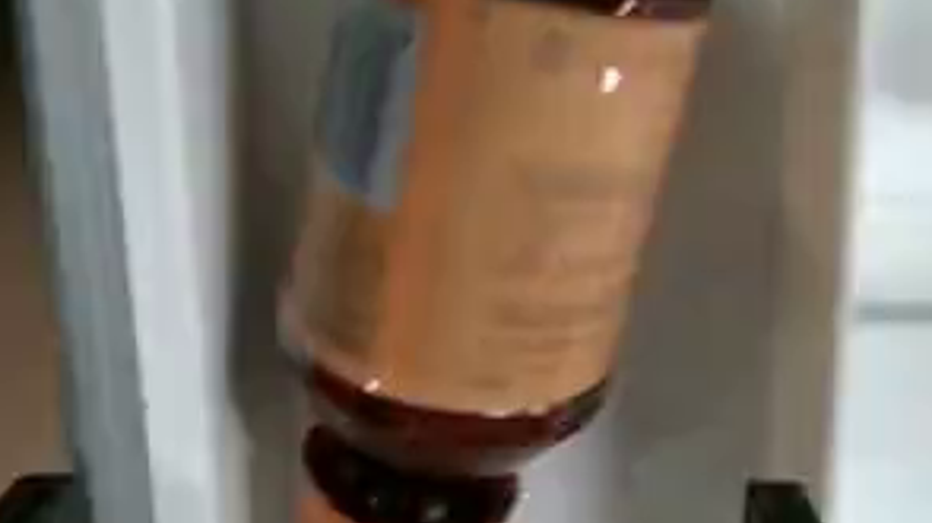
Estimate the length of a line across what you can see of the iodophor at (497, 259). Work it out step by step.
Actual size ~ 4.0 cm
Edge pixels: (303, 223), (633, 284)
Size in pixels = sqrt((633 - 303)**2 + (284 - 223)**2) = 336 px
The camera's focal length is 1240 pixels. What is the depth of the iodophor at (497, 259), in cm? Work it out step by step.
Depth = focal length * actual size / size in pixels = 1240 * 4.0 / 336 = 14.8 cm
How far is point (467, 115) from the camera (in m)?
0.133
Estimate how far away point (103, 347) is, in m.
0.146
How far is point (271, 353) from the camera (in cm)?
17.0
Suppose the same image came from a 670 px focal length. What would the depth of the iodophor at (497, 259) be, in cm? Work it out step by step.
Depth = focal length * actual size / size in pixels = 670 * 4.0 / 336 = 8.0 cm
